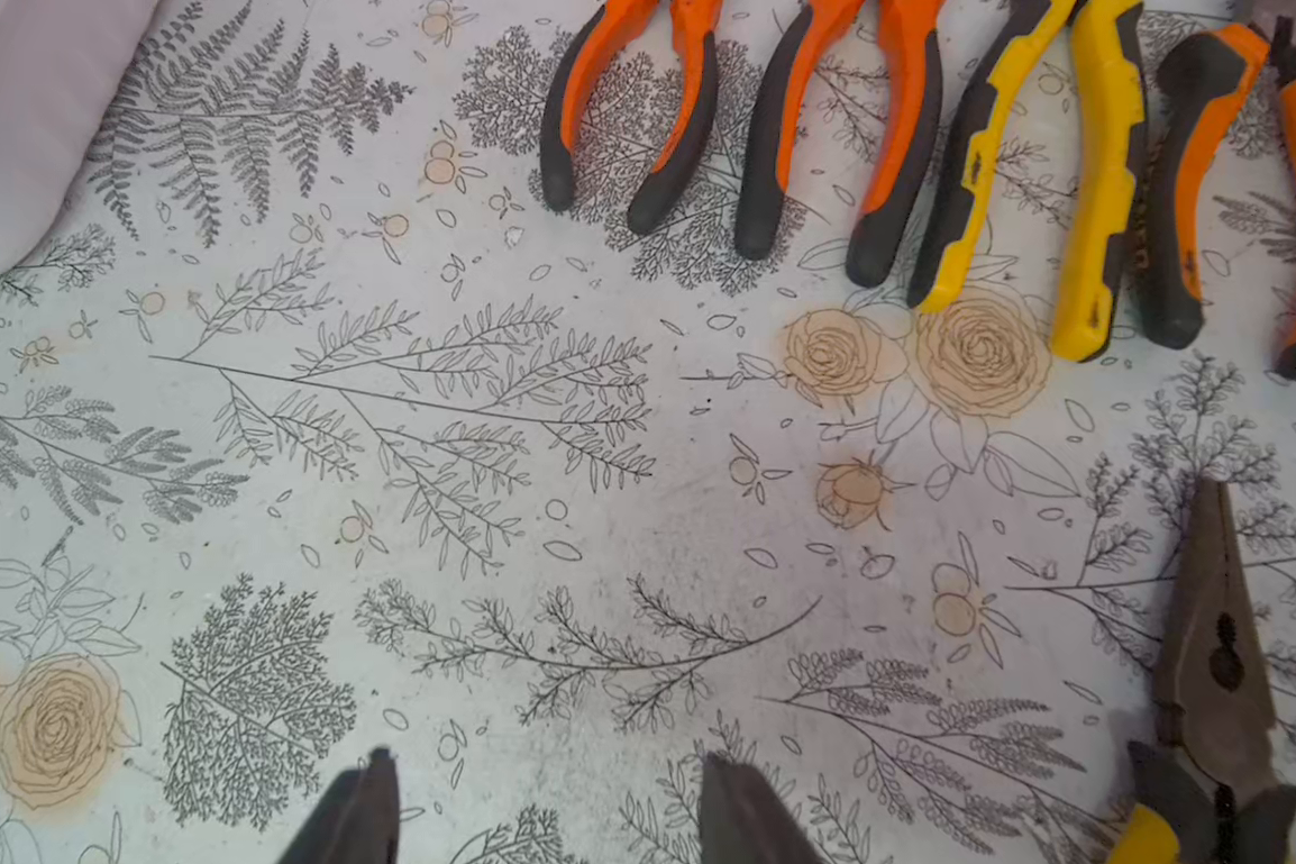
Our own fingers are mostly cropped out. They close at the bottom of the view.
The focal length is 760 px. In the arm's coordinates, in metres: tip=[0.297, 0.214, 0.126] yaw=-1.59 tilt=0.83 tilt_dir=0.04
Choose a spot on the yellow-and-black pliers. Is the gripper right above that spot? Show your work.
Yellow-and-black pliers: at (1216, 805)
Spot straight below the gripper: (569, 756)
Error right in the picture ≈ 0.152 m
Error up in the picture ≈ -0.008 m
Picture right, in the arm's axes = (cos(yaw), sin(yaw)) = (cos(-1.59), sin(-1.59)) = (-0.019, -1.000)
Picture up, in the arm's axes = (-sin(yaw), cos(yaw)) = (1.000, -0.019)
Move = error right × picture right + error up × picture up = 0.152 × (-0.019, -1.000) + (-0.008) × (1.000, -0.019) = (-0.011, -0.152) m
Target = tip + move = (0.297, 0.214) + (-0.011, -0.152) = (0.286, 0.062) m
Length of the move = √((-0.011)² + (-0.152)²) = 0.152 m
Lined up (within 0.02 m)? 0.152 ≥ 0.02, so no
